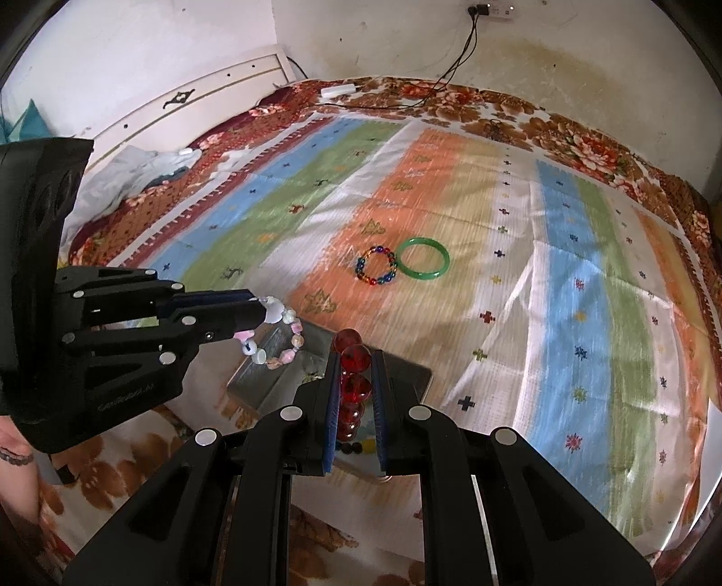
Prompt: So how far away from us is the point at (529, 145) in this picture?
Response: 61.9 centimeters

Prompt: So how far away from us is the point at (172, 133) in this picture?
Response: 69.7 centimeters

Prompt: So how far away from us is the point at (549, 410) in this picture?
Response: 22.3 centimeters

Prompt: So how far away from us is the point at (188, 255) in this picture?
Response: 39.2 centimeters

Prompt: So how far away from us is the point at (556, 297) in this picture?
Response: 31.0 centimeters

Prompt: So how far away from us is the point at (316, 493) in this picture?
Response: 19.5 centimeters

